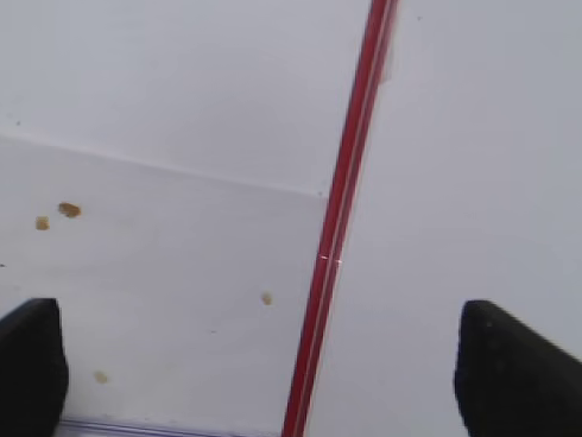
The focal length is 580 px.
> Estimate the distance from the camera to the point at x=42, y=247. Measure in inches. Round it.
10 in
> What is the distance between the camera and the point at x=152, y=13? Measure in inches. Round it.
9 in
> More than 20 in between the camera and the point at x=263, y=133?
No
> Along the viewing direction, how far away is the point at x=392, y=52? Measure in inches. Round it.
9 in
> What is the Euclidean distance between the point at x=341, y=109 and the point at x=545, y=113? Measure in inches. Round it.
3 in
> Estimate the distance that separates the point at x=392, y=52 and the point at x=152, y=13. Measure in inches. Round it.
4 in
